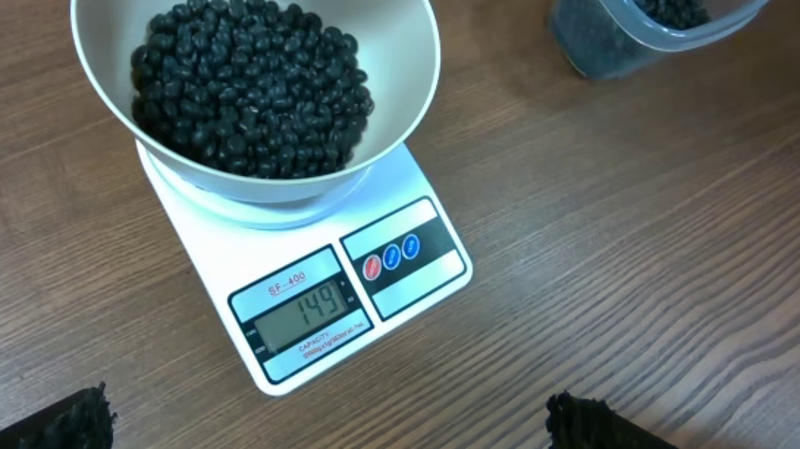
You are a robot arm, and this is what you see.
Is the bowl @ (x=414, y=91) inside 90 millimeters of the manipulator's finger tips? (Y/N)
N

